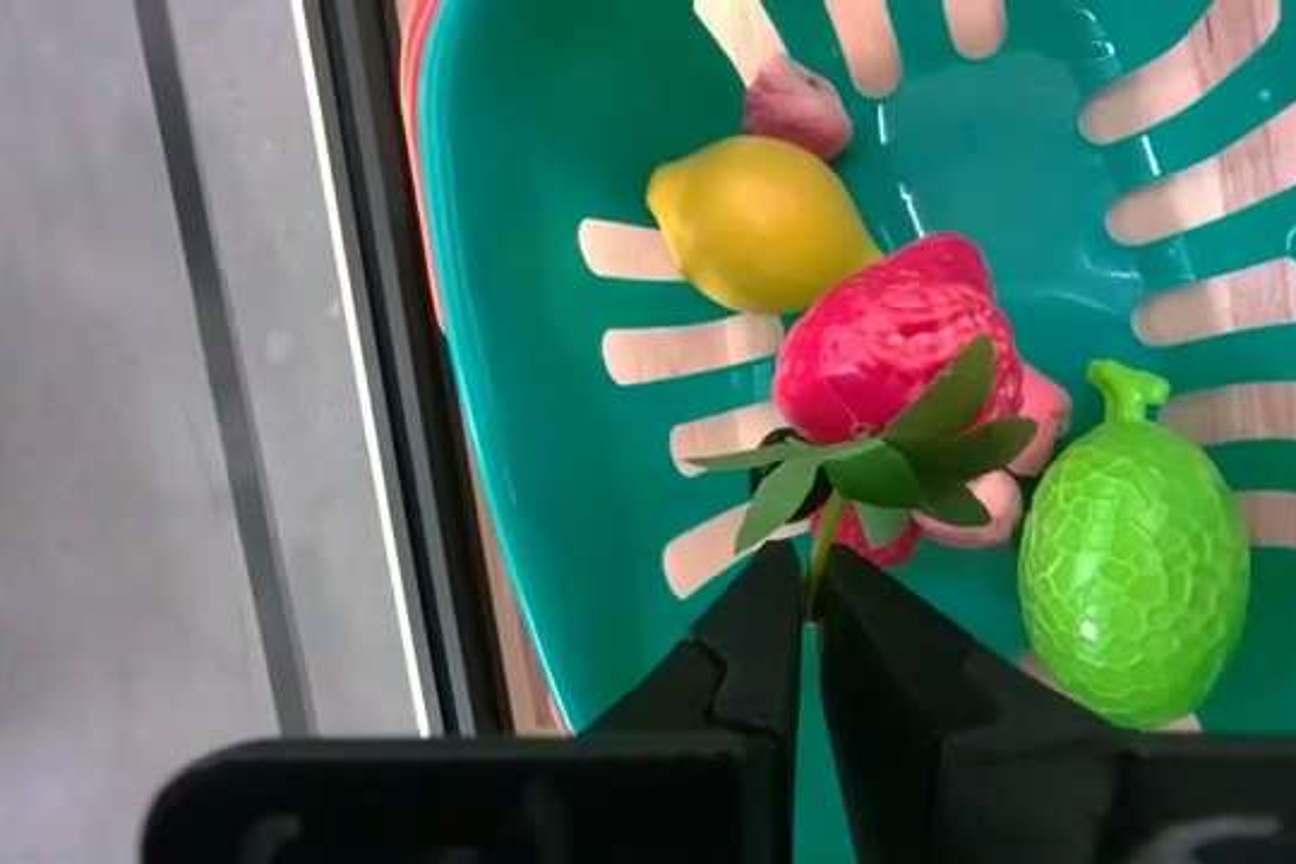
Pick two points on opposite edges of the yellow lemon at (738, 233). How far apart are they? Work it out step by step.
Real size ~ 4.4 cm
Edge pixels: (680, 266), (838, 179)
Size in the image = sqrt((838 - 680)**2 + (266 - 179)**2) = 180 px
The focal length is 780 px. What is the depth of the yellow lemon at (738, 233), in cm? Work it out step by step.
Depth = focal length * real size / size in the image = 780 * 4.4 / 180 = 19.1 cm
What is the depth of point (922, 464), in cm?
9.8
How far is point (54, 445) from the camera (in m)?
1.638
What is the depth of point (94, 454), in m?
1.602
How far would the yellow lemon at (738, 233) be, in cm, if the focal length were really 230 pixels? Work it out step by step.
Depth = focal length * real size / size in the image = 230 * 4.4 / 180 = 5.6 cm
